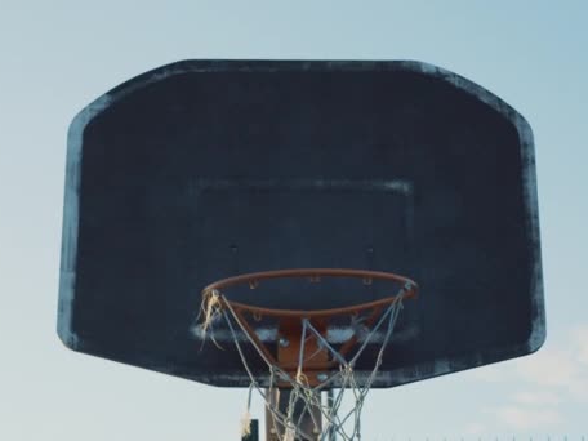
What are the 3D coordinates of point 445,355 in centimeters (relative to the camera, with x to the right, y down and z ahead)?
(68, 60, 607)

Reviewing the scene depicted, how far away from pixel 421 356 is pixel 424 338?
85 mm

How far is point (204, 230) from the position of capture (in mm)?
6220

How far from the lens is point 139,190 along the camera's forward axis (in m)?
6.31

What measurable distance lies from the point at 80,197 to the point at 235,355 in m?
1.01

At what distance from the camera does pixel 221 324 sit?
6.04m

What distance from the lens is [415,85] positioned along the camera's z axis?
6540 mm

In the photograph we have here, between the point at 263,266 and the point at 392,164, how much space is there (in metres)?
0.81

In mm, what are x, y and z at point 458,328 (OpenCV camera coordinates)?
(743, 487, 6120)

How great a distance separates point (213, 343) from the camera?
601cm

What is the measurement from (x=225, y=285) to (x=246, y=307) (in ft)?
0.46

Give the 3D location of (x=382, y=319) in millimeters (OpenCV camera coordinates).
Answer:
(388, 434, 5957)

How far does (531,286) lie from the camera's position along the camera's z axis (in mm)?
6175

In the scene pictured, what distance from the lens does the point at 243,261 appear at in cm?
615

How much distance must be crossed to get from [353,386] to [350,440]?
0.31 m

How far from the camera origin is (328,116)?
649 cm

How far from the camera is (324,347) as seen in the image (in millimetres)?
5839

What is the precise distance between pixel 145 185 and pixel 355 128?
104cm
